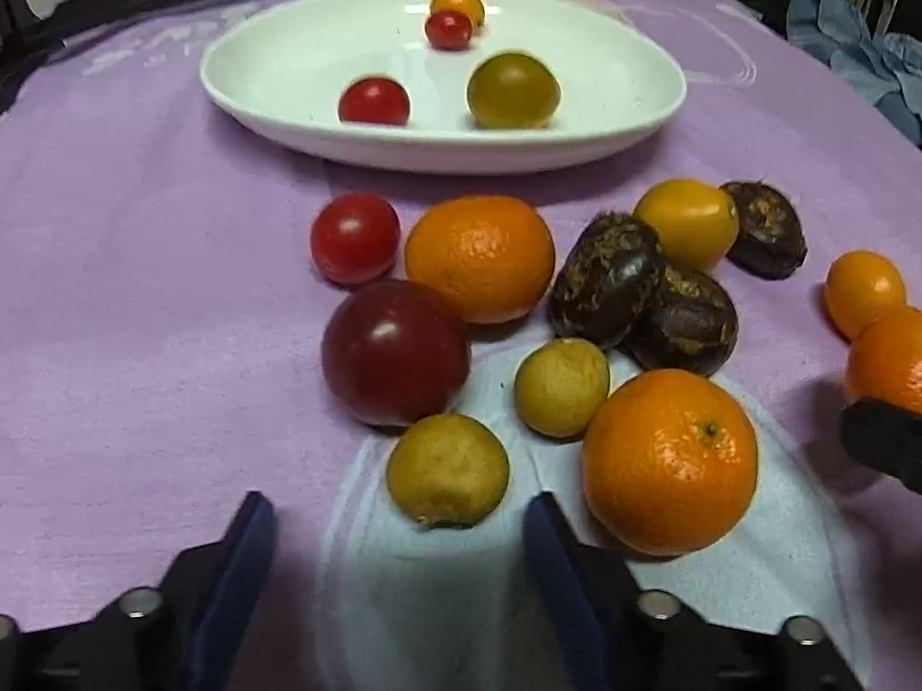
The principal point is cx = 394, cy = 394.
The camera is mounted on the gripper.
Relative to the camera, what is the 3D location of the tangerine? Give three values in centimeters along the axes x right, y down, z forward.

5.8, 2.0, 10.1

